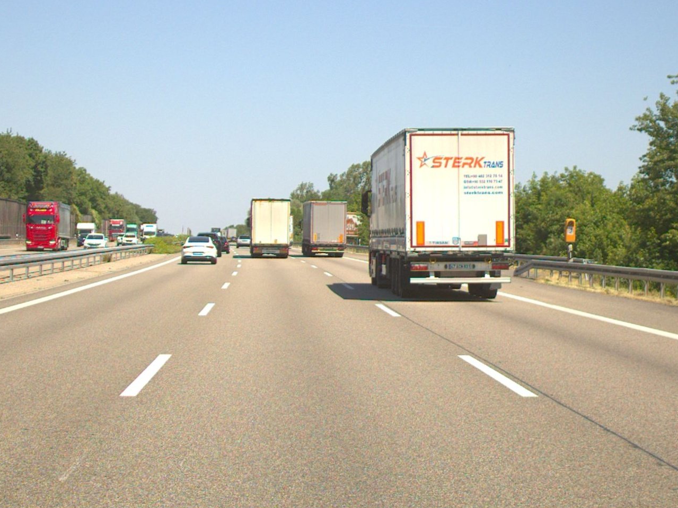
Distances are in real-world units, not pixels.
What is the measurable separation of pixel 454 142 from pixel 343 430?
91.0 ft

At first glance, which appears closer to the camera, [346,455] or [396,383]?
[346,455]

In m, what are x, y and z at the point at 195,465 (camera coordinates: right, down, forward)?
(-0.93, 1.38, 11.85)

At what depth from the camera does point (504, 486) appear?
36.0 ft

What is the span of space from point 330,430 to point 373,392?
347cm

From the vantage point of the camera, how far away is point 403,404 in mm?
16128

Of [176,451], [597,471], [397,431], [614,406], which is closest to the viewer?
[597,471]

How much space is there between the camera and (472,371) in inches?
792

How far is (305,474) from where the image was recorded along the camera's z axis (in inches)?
447

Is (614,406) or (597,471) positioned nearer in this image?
(597,471)

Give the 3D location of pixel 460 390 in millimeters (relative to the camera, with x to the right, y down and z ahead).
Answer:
(1187, 1327, 17801)

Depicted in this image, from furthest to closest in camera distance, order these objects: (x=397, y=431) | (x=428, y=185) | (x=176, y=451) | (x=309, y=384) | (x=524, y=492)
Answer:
1. (x=428, y=185)
2. (x=309, y=384)
3. (x=397, y=431)
4. (x=176, y=451)
5. (x=524, y=492)

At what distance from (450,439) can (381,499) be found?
327cm

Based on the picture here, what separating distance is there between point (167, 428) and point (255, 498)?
3669mm

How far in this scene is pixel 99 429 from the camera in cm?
1388

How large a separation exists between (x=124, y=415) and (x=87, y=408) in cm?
76

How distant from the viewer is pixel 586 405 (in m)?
16.2

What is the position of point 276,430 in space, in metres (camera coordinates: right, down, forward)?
(-0.48, 1.35, 14.01)

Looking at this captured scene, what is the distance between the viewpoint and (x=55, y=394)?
16.9 meters

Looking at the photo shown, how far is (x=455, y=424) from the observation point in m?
14.5

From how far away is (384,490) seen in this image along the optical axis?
10856mm

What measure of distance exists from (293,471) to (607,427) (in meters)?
3.83

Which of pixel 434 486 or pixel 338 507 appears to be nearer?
pixel 338 507
